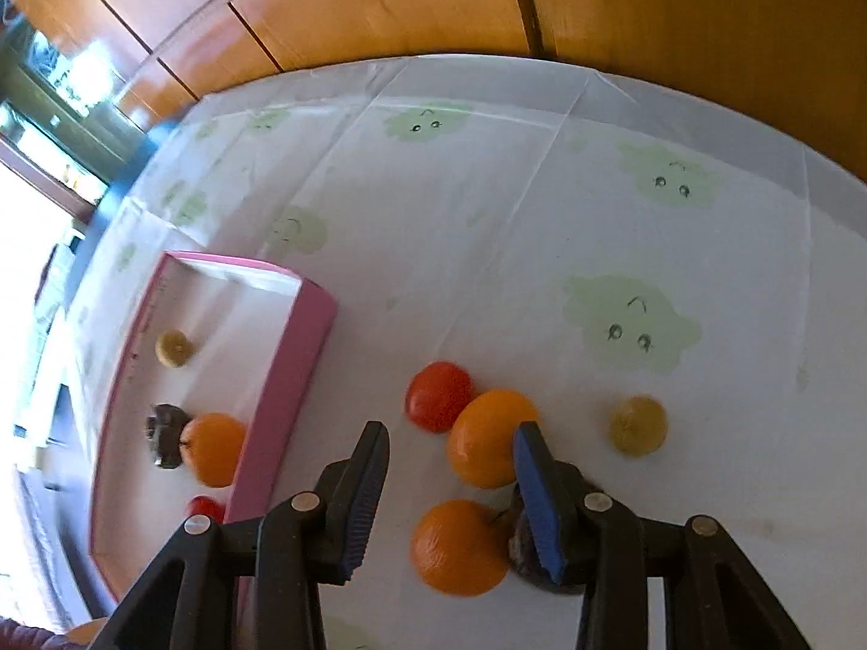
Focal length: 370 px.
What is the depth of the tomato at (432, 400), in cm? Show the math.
Actual span: about 3.0 cm
Opposite edges: (415, 424), (459, 366)
Span in pixels = sqrt((459 - 415)^2 + (424 - 366)^2) = 73 px
Depth = focal length * actual span / span in pixels = 370 * 3.0 / 73 = 15.2 cm
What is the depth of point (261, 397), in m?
0.15
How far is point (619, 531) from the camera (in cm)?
6.8
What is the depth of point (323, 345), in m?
0.19
